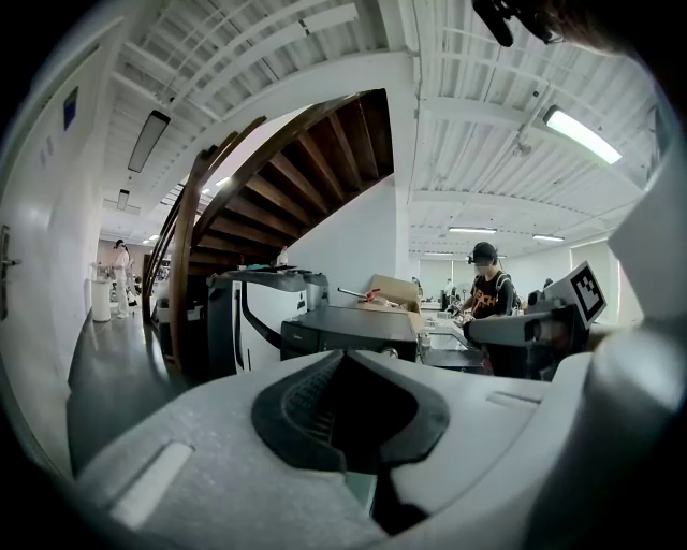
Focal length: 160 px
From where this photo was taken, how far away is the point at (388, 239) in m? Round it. Estimated at 2.1 m.
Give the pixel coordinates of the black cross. I don't see a black cross.
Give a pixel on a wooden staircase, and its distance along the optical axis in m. (278, 183), 1.4 m
